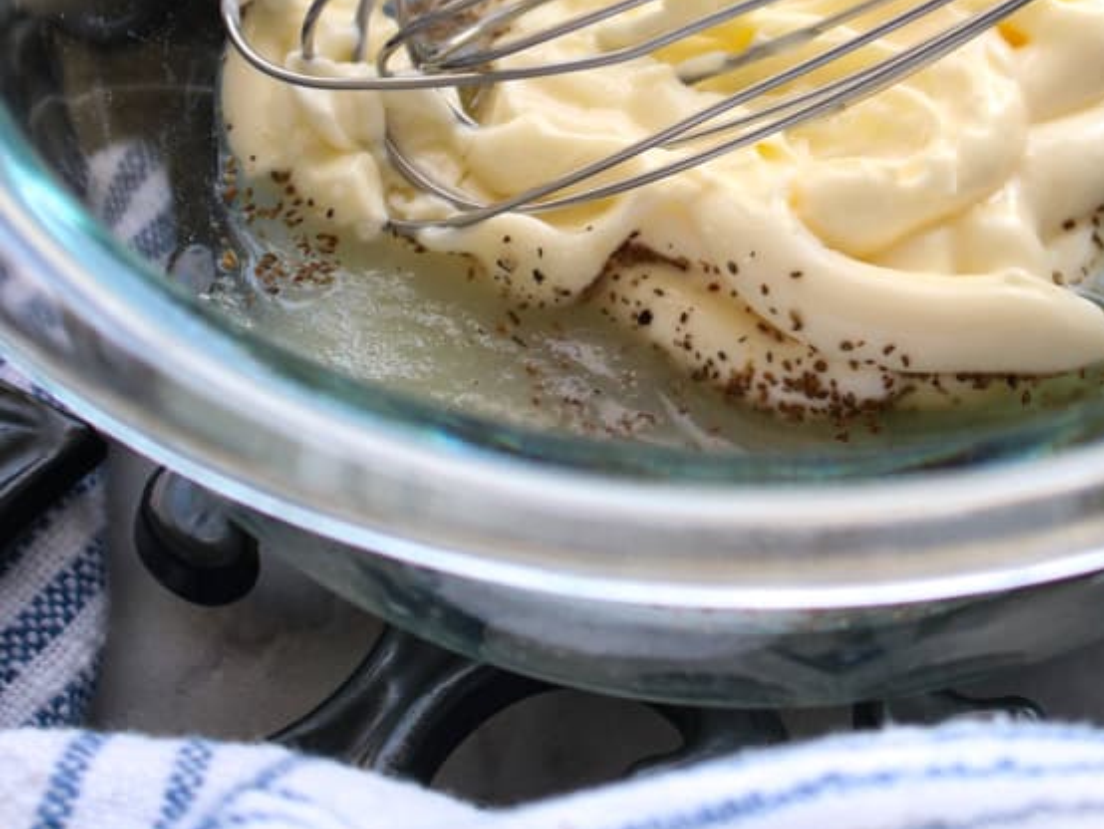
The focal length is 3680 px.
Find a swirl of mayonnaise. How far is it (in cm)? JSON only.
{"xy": [778, 212], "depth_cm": 44.5}
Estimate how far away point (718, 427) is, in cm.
44.8
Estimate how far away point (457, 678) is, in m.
0.43
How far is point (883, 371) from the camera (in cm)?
44.3
